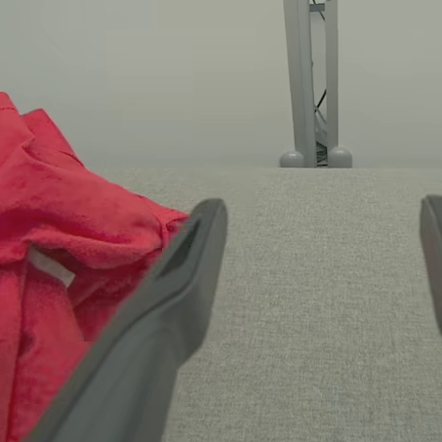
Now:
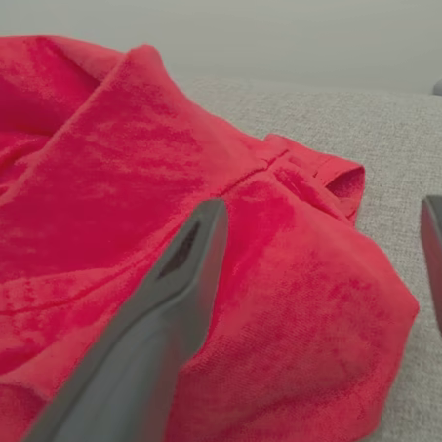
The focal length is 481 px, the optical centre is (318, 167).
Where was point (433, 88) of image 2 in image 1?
[279, 160]
